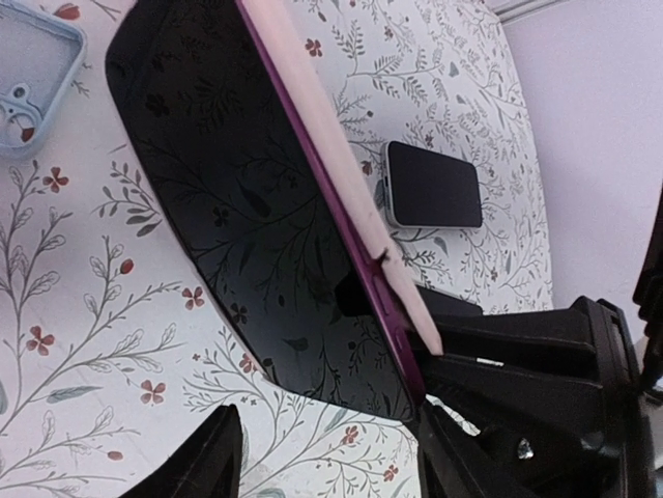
closer to camera: the dark phone located at 433,185 or the purple phone located at 249,208?
[A] the purple phone [B] the dark phone
[A]
Is pixel 553,478 less than 1.3 inches out from the lens?
[A] Yes [B] No
[B]
Distance of pixel 410,242 from the lens?
[A] 11.3 inches [B] 6.8 inches [C] 18.6 inches [D] 30.8 inches
[A]
